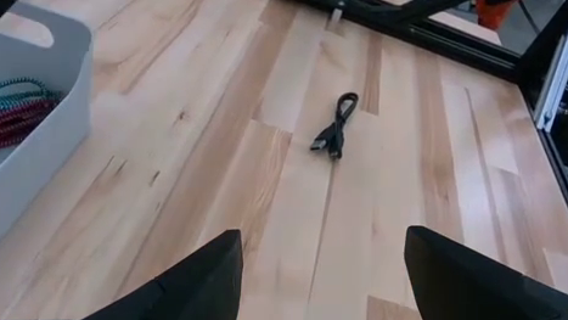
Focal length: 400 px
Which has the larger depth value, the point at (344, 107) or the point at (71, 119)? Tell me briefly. The point at (344, 107) is the more distant one.
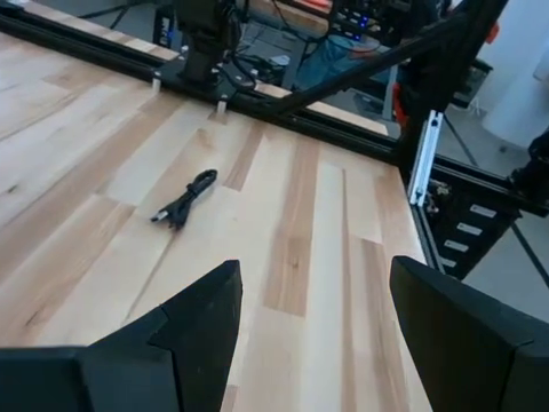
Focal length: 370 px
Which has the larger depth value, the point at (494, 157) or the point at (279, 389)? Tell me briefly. The point at (494, 157) is the more distant one.
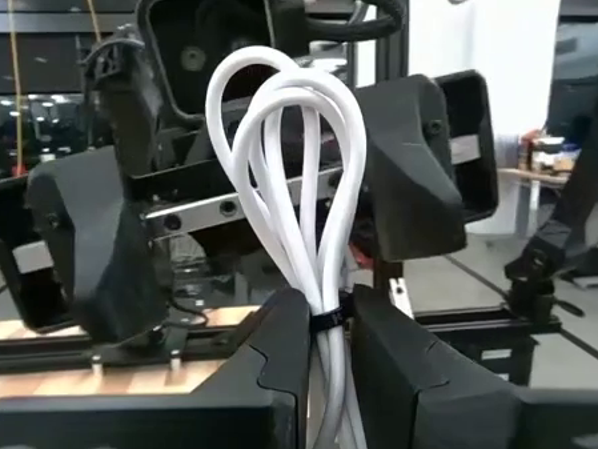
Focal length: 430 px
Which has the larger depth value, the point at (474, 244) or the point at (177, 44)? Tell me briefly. The point at (474, 244) is the more distant one.
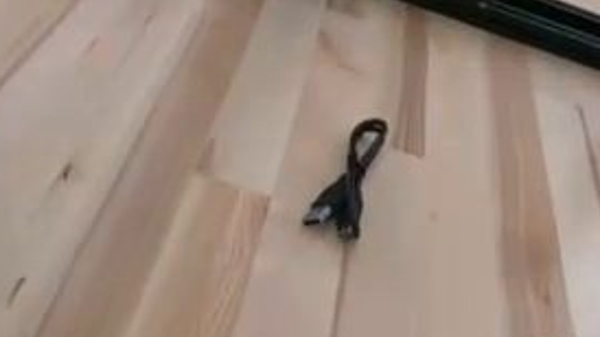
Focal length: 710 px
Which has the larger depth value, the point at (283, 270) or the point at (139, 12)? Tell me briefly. The point at (139, 12) is the more distant one.
